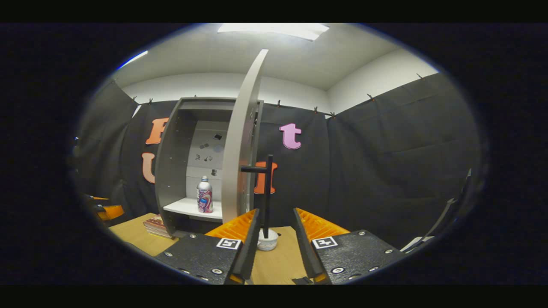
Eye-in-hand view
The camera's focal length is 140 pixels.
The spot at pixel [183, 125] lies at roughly 596mm from the camera.
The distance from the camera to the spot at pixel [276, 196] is 989mm.
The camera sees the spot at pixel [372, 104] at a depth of 719mm.
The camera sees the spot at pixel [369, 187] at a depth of 708mm.
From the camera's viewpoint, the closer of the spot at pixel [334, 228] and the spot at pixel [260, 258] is the spot at pixel [334, 228].
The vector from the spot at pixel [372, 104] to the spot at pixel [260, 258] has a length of 1262mm.
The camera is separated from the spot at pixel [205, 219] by 726mm.
